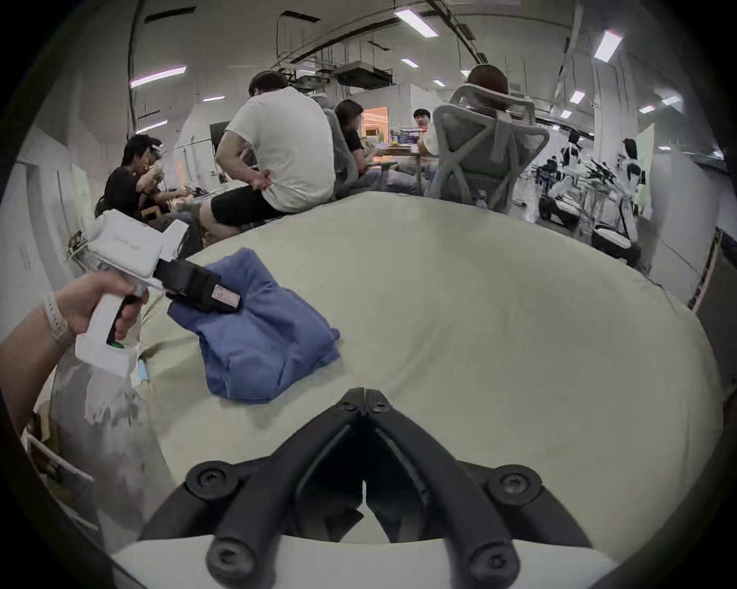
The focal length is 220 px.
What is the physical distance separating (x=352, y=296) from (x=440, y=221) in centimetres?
47.5

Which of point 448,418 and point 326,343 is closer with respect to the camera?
point 448,418

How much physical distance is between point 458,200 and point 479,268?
690 mm

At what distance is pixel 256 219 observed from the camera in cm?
93.2

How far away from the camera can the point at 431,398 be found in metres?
0.209

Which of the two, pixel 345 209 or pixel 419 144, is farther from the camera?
pixel 419 144

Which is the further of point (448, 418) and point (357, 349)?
point (357, 349)

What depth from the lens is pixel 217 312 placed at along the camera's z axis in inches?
9.20

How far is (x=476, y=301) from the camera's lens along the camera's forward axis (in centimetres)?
33.3

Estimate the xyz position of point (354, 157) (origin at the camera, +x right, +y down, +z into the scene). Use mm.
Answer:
(-93, -887, 1235)

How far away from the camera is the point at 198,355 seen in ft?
0.828

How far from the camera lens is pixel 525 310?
30.8cm

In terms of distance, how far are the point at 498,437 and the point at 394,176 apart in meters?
1.636

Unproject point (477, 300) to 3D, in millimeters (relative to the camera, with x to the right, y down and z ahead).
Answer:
(183, 9, 337)

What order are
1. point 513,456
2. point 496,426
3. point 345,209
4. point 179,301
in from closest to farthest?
point 513,456 → point 496,426 → point 179,301 → point 345,209

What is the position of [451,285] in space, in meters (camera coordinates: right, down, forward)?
(0.148, -0.016, 0.374)

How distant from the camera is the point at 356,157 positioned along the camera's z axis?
123.2 centimetres

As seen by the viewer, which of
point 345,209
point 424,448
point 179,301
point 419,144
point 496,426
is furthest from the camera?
point 419,144

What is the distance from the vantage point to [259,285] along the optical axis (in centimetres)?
25.7

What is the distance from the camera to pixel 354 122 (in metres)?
1.180

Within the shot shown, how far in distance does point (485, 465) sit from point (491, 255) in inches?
17.95

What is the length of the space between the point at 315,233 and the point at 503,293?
0.516 metres

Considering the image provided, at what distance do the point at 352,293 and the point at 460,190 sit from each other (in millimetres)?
864
